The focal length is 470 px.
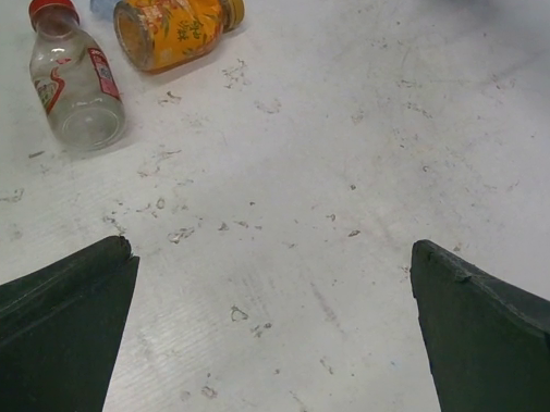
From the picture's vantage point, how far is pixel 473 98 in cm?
49.3

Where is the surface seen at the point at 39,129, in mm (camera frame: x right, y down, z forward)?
(-201, -65, 403)

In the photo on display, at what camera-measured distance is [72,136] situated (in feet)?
1.22

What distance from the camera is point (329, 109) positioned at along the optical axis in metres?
0.46

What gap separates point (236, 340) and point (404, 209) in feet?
0.62

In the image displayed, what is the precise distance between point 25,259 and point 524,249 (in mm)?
427

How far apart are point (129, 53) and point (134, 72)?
18mm

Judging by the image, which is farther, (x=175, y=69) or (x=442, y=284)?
(x=175, y=69)

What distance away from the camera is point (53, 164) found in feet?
1.29

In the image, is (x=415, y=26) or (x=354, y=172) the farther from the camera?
(x=415, y=26)

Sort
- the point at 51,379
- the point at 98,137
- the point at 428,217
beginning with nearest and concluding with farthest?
1. the point at 51,379
2. the point at 98,137
3. the point at 428,217

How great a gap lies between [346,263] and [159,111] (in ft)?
0.71

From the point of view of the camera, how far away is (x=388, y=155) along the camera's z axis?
0.45 metres

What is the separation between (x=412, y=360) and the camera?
1.233ft

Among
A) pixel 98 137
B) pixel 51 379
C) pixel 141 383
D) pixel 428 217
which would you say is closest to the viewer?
pixel 51 379

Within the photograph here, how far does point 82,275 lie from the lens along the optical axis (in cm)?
11.3

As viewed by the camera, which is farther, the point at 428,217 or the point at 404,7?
the point at 404,7

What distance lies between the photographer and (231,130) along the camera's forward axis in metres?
0.43

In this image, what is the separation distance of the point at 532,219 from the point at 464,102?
0.451ft

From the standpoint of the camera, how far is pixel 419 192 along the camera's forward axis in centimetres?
43.7

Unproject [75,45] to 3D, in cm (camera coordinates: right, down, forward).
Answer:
(-16.4, -13.3, 38.7)

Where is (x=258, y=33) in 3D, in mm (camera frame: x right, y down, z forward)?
(-17, -179, 483)

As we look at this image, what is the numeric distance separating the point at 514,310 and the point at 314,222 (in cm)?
32.3
